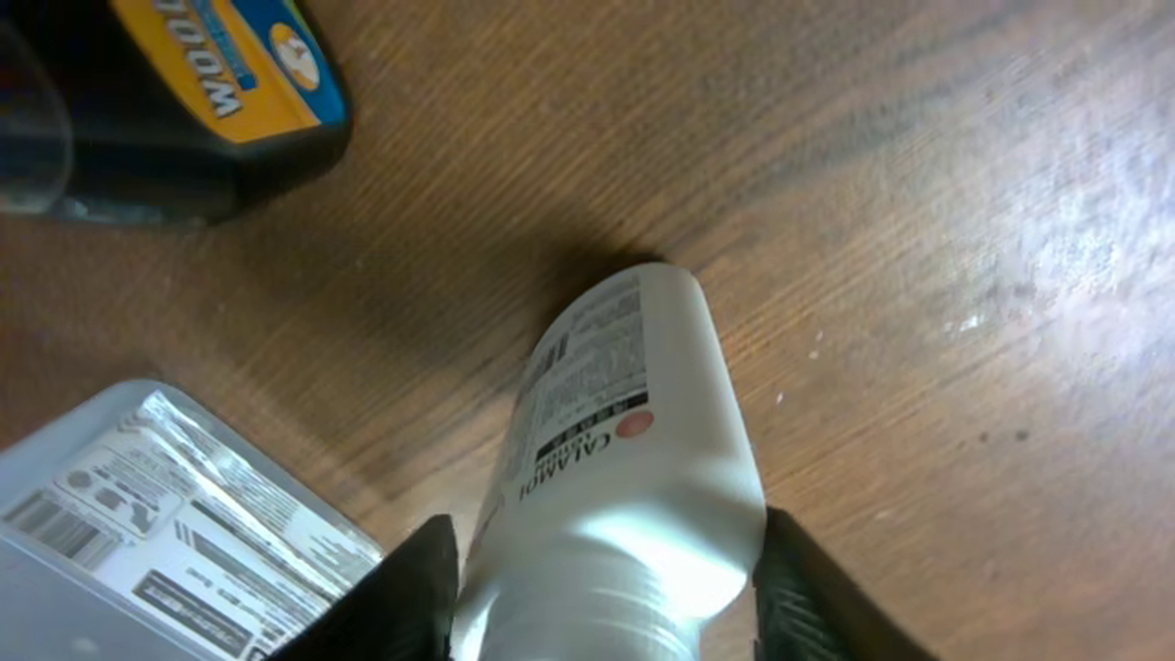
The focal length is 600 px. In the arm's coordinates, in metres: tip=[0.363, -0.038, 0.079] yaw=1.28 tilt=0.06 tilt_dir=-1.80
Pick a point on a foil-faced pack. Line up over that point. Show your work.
Foil-faced pack: at (166, 533)
Where the gripper would land: (600, 322)
Error right in the picture: about -0.111 m
Error up in the picture: about -0.043 m
Picture right, in the arm's axes = (cos(yaw), sin(yaw)) = (cos(1.28), sin(1.28)) = (0.287, 0.958)
Picture up, in the arm's axes = (-sin(yaw), cos(yaw)) = (-0.958, 0.287)
Move = error right * picture right + error up * picture up = -0.111 * (0.287, 0.958) + (-0.043) * (-0.958, 0.287) = (0.009, -0.119) m
Target = tip + move = (0.363, -0.038) + (0.009, -0.119) = (0.372, -0.157) m
Distance to move = sqrt(0.009^2 + (-0.119)^2) = 0.119 m
Lined up to begin with (within 0.02 m)? 0.119 >= 0.02, so no
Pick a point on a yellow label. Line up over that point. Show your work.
Yellow label: at (202, 83)
Where the gripper would land: (600, 322)
Error right in the picture: about -0.064 m
Error up in the picture: about 0.067 m
Picture right, in the arm's axes = (cos(yaw), sin(yaw)) = (cos(1.28), sin(1.28)) = (0.287, 0.958)
Picture up, in the arm's axes = (-sin(yaw), cos(yaw)) = (-0.958, 0.287)
Move = error right * picture right + error up * picture up = -0.064 * (0.287, 0.958) + 0.067 * (-0.958, 0.287) = (-0.083, -0.042) m
Target = tip + move = (0.363, -0.038) + (-0.083, -0.042) = (0.280, -0.080) m
Distance to move = sqrt((-0.083)^2 + (-0.042)^2) = 0.093 m
Lined up to begin with (within 0.02 m)? 0.093 >= 0.02, so no
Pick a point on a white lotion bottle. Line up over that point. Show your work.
White lotion bottle: at (632, 441)
Where the gripper would land: (600, 322)
Error right in the picture: about 0.008 m
Error up in the picture: about 0.016 m (as if seen from straight overhead; perspective puts the point's pixel below the landing spot)
Picture right, in the arm's axes = (cos(yaw), sin(yaw)) = (cos(1.28), sin(1.28)) = (0.287, 0.958)
Picture up, in the arm's axes = (-sin(yaw), cos(yaw)) = (-0.958, 0.287)
Move = error right * picture right + error up * picture up = 0.008 * (0.287, 0.958) + 0.016 * (-0.958, 0.287) = (-0.013, 0.012) m
Target = tip + move = (0.363, -0.038) + (-0.013, 0.012) = (0.350, -0.026) m
Distance to move = sqrt((-0.013)^2 + 0.012^2) = 0.018 m
Lined up to begin with (within 0.02 m)? 0.018 < 0.02, so yes
